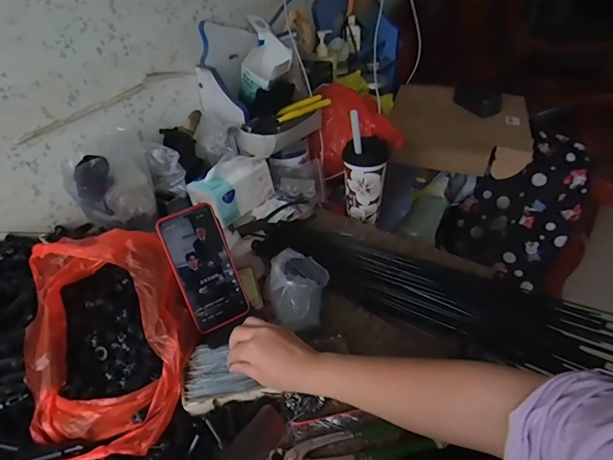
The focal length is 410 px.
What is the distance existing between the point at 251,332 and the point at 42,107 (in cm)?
52.1

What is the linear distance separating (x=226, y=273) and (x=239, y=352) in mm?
122

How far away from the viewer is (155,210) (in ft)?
2.44

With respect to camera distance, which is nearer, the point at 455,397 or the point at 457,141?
the point at 455,397

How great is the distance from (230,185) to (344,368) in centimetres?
43.2

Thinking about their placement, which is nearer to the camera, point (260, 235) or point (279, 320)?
point (279, 320)

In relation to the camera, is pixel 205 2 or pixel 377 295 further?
pixel 205 2

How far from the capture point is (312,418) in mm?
502

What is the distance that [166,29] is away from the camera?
30.93 inches

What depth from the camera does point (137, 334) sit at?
51.8 cm

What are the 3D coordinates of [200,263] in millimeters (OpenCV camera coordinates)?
(-142, 44, 538)

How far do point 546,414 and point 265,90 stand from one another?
0.78 meters

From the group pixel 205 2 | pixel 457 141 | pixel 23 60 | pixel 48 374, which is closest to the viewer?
pixel 48 374

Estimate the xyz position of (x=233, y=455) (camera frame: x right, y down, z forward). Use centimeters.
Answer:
(-8.5, 26.0, 46.6)

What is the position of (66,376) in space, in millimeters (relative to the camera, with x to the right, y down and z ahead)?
(-294, 180, 483)

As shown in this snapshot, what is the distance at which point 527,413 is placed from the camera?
1.085 feet

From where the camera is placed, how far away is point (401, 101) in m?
1.10

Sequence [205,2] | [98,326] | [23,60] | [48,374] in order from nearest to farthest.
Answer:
[48,374]
[98,326]
[23,60]
[205,2]

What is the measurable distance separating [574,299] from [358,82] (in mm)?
1095

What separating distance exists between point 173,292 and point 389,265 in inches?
13.25

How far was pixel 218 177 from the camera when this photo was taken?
0.74 metres

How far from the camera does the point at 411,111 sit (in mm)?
1029

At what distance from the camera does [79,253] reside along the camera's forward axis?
50.7cm
